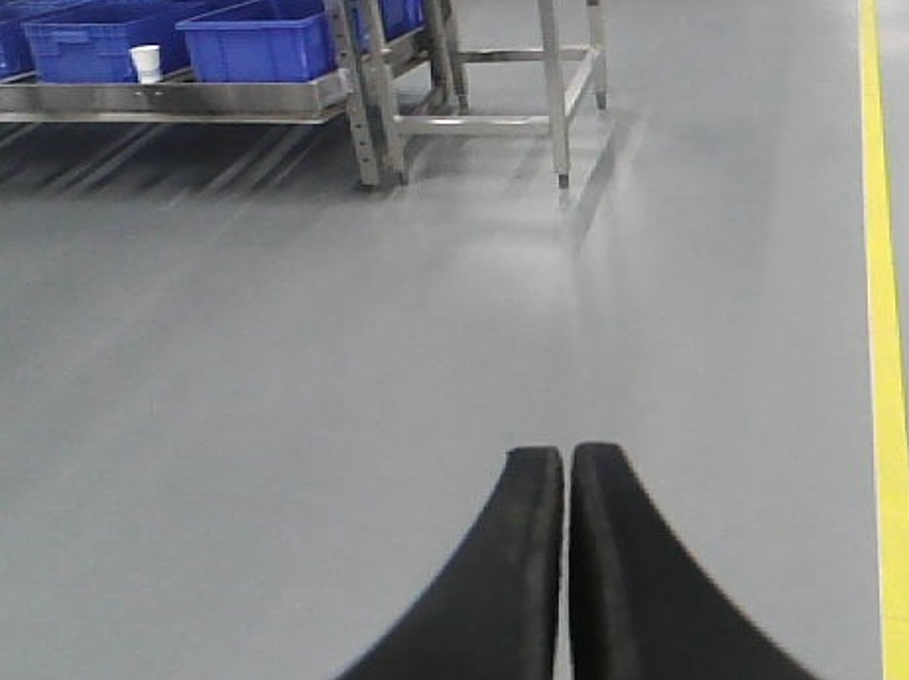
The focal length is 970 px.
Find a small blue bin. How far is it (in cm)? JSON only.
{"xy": [274, 38], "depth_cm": 237.8}
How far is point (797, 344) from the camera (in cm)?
188.5
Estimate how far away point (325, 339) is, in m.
2.05
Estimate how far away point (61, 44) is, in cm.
260.9
